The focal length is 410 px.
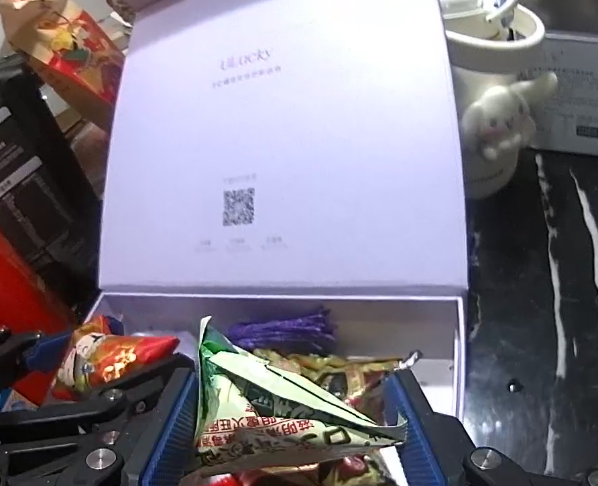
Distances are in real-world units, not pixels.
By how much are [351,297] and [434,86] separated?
4.21 inches

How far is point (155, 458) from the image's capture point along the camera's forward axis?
0.07 meters

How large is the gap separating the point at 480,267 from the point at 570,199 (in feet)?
0.33

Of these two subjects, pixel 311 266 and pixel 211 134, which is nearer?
pixel 311 266

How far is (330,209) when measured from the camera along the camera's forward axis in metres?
0.19

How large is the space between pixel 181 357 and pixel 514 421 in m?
0.17

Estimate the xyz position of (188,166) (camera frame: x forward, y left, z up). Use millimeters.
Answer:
(230, 63, 44)

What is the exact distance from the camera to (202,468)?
10.0 cm

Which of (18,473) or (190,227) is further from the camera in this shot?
(190,227)

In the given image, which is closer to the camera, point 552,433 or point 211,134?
point 552,433

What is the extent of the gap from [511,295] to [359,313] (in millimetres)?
105

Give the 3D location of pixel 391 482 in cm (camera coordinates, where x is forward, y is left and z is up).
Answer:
(14.7, -3.9, -9.9)

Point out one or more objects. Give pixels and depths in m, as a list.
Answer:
- white plush mug [497, 98]: 0.206 m
- dark marbled table [570, 280]: 0.214 m
- box lid [283, 111]: 0.209 m
- grey carton [584, 78]: 0.236 m
- purple tassel [289, 329]: 0.202 m

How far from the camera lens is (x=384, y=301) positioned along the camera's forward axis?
180 mm

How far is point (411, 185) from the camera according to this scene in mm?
179

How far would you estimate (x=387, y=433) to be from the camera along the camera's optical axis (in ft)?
0.30

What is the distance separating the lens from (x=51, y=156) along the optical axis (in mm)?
278

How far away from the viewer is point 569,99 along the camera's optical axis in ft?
0.84
